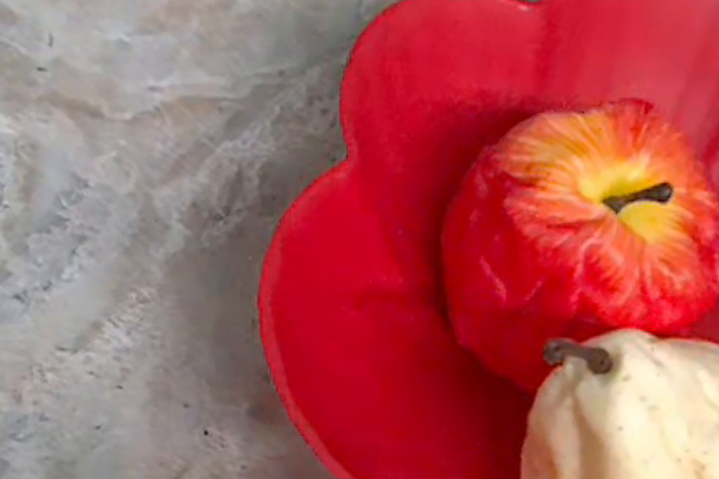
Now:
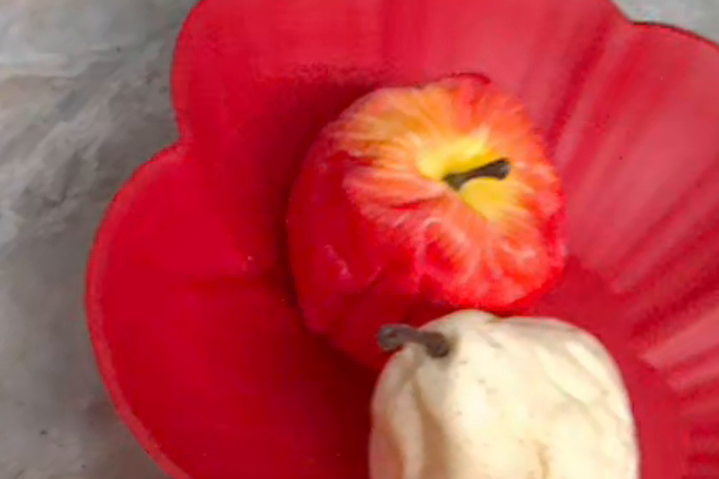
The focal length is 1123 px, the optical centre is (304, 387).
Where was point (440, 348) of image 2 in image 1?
[602, 364]
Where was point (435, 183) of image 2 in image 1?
[596, 206]
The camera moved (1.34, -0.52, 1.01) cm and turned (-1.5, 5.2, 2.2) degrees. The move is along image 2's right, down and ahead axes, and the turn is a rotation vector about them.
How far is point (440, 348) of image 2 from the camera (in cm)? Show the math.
Match in image 1: (602, 364)
Lens distortion: small
Without the rotation = (602, 364) rotated by (1.5, -5.2, -2.2) degrees = (494, 326)
Parallax in x = 494 - 440 = 54 px
Pixels from centre = 494 - 304 = 190 px
Depth = (focal length * move right - pixels from centre * move ahead) / parallax = (1123 * 1.34 - 190 * 1.01) / 54 = (1504.82 - 191.9) / 54 = 1312.92 / 54 = 24.3 cm
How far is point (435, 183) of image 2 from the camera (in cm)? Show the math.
Match in image 1: (596, 206)
Lens distortion: small, but non-square pixels can throw off triangulation
Depth ≈ 26.9 cm
